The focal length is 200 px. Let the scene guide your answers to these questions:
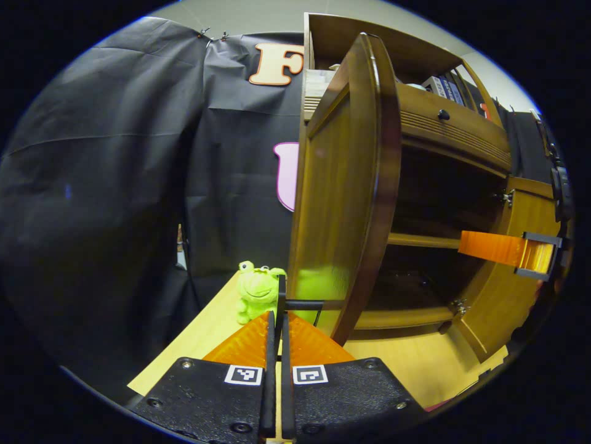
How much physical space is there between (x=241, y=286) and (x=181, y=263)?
0.34 metres

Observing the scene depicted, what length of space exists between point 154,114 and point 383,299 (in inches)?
38.10

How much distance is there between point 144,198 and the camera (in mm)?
414

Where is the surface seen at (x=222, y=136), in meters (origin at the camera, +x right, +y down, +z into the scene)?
(-0.259, -0.355, 0.620)

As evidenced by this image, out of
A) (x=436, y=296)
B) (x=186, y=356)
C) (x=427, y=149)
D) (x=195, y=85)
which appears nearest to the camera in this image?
(x=427, y=149)

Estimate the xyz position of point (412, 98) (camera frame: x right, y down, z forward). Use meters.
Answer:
(0.240, -0.276, 0.265)

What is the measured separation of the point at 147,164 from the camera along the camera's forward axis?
15.52 inches

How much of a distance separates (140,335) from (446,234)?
1135mm

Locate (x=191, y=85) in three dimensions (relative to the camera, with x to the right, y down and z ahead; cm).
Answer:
(-35.4, -56.2, 46.8)

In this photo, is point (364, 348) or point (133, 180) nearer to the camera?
point (133, 180)

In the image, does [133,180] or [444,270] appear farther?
[444,270]

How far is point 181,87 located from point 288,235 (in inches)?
30.17

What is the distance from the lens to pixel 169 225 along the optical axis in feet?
1.87

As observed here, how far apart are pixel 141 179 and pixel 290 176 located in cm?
50.0

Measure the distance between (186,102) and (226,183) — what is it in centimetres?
37.9

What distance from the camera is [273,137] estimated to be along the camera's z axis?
67.4 centimetres

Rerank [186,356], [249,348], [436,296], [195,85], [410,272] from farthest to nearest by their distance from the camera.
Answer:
[410,272] → [436,296] → [195,85] → [186,356] → [249,348]

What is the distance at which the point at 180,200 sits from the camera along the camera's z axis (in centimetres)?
59.4

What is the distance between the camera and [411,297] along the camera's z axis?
1.904 ft

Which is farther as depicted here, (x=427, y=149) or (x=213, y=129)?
(x=213, y=129)

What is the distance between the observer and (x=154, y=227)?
490 millimetres

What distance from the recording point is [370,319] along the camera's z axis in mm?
482

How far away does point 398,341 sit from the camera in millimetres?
497
